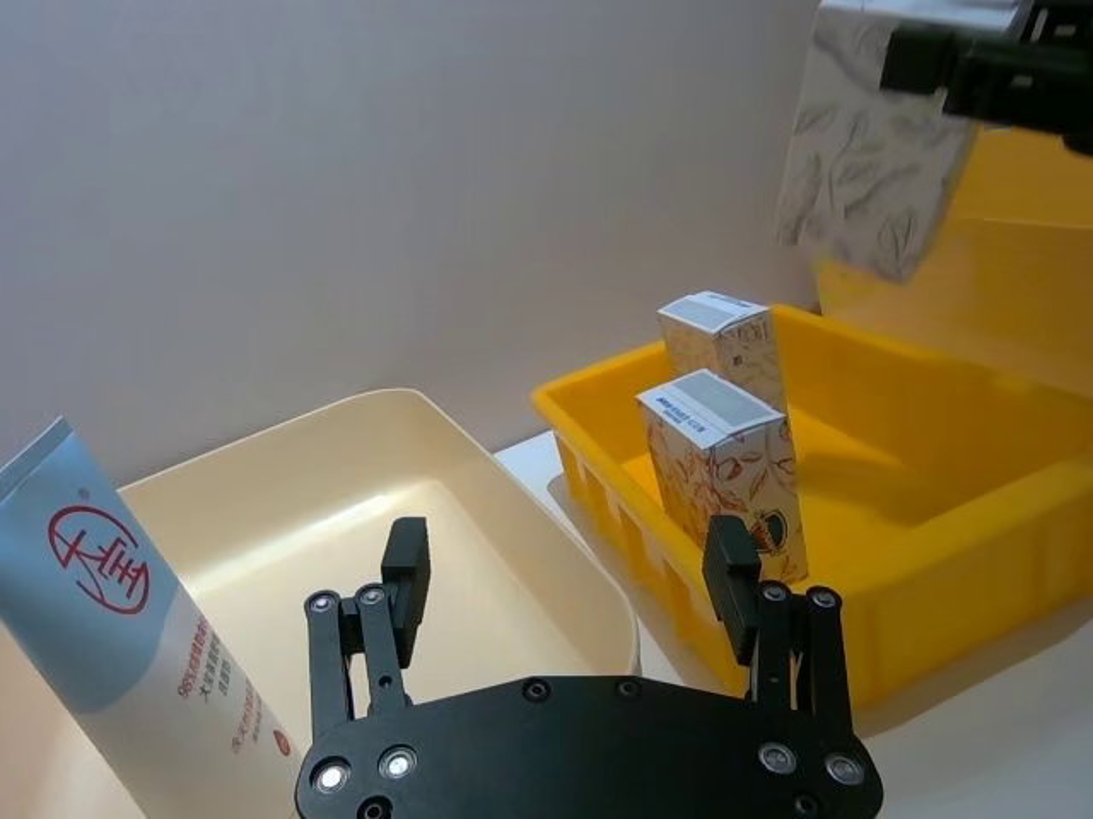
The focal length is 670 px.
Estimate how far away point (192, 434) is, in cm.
44.1
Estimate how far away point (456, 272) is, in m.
0.47
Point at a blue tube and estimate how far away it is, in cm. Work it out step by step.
Position in the image: (103, 598)
Endpoints: (58, 695), (194, 600)
Apparent size = sqrt((194 - 58)**2 + (695 - 600)**2) = 166 px
True size ~ 5.2 cm
Depth = focal length * true size / apparent size = 670 * 5.2 / 166 = 21.0 cm
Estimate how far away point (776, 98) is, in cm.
51.2
